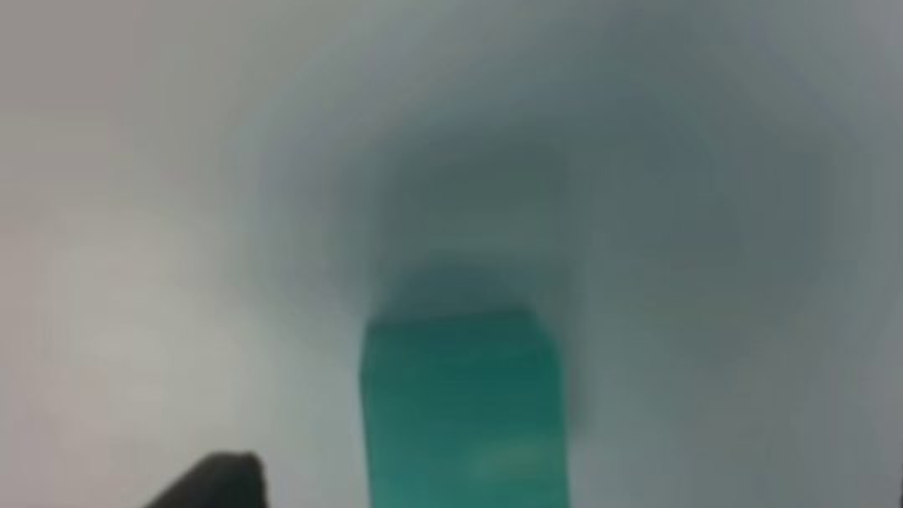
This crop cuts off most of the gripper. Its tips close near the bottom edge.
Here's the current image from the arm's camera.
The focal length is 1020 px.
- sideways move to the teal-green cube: left: 0.6 inches
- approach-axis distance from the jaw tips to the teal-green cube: 2.9 inches
